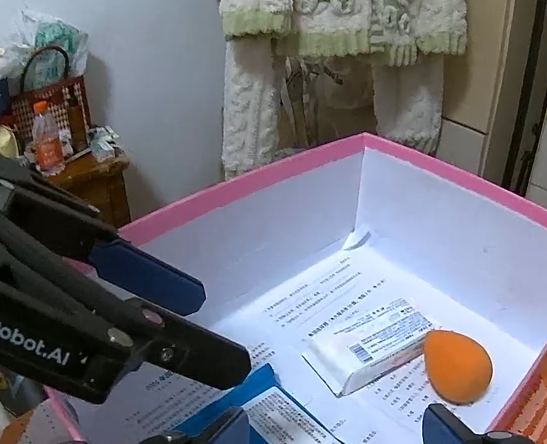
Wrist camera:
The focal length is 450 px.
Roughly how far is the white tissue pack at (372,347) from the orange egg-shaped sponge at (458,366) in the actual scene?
The straight-line distance between the white tissue pack at (372,347) and the orange egg-shaped sponge at (458,366) is 57 millimeters.
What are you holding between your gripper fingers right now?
Nothing visible
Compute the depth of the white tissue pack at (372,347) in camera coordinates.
The picture puts the white tissue pack at (372,347) at a depth of 281 millimeters.
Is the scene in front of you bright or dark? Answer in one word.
Bright
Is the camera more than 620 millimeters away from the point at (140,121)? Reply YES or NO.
YES
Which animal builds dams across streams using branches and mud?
The beaver
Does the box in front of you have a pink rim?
Yes, the top edge of the box is pink.
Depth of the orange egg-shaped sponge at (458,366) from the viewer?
The orange egg-shaped sponge at (458,366) lies at roughly 258 millimeters from the camera.
